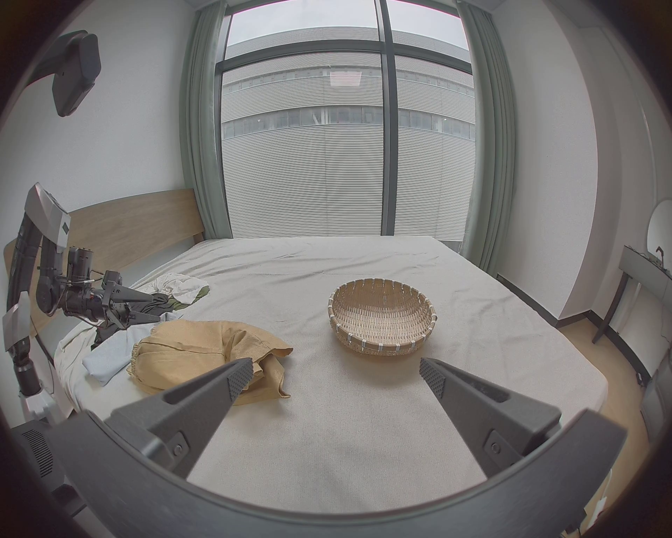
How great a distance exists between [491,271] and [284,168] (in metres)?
1.978

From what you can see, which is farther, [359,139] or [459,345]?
[359,139]

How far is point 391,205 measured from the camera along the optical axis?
4.321 ft

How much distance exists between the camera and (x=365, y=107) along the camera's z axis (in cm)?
112.5

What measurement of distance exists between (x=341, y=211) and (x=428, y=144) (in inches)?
34.34

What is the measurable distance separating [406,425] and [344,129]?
166.3 centimetres

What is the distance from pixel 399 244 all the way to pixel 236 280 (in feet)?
3.223

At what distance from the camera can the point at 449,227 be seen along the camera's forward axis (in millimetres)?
1356

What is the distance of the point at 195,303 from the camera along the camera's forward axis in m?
0.576

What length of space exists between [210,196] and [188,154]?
44.4 cm

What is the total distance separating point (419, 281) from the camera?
0.696 m

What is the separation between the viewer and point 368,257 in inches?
37.52

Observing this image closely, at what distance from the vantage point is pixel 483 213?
1.159 meters

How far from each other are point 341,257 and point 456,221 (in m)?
1.112

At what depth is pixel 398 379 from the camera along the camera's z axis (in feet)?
1.058

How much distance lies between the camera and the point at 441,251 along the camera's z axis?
1037 millimetres

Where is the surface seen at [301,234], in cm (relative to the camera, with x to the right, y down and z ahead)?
(-29.3, -30.1, 151.8)

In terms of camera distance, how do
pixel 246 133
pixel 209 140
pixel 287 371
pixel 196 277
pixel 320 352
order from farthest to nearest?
pixel 246 133 > pixel 209 140 > pixel 196 277 > pixel 320 352 > pixel 287 371

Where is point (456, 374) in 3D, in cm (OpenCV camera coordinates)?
(5.5, 4.7, 6.6)

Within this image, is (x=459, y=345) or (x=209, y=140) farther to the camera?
(x=209, y=140)

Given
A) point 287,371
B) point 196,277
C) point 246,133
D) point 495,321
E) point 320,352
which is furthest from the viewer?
point 246,133

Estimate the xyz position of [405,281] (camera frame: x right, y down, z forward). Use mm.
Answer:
(279, 46, 701)
